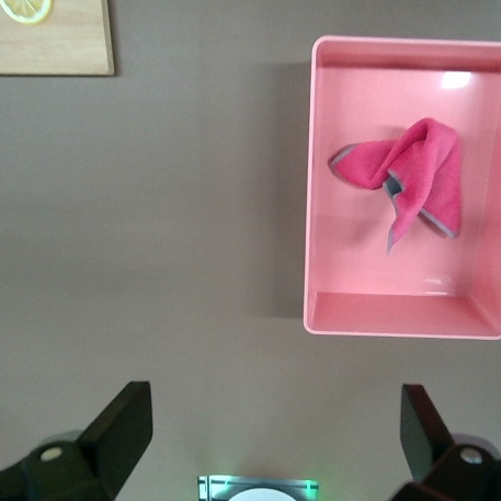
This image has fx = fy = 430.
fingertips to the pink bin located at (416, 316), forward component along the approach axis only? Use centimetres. approx. 36.3 centimetres
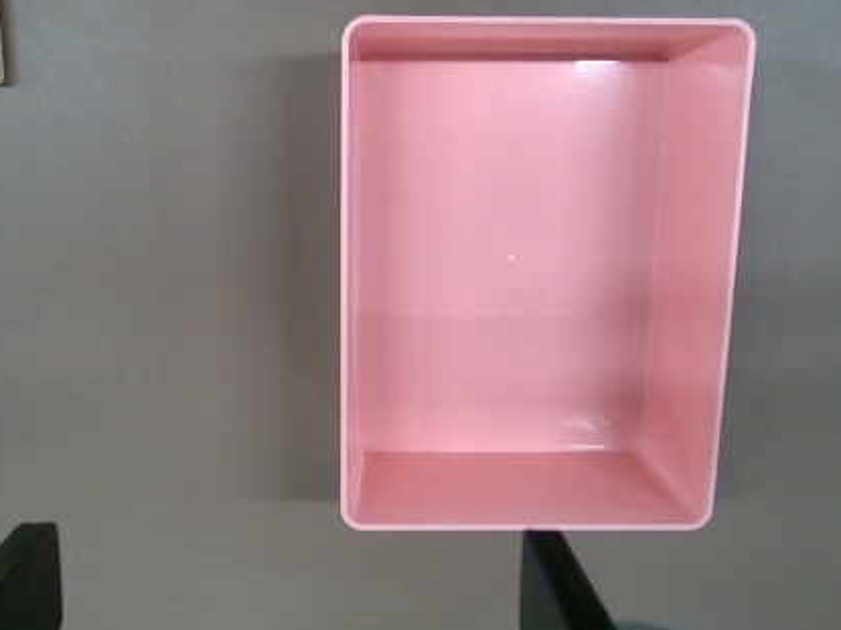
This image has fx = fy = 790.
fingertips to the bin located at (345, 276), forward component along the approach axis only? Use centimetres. approx. 31.7 centimetres
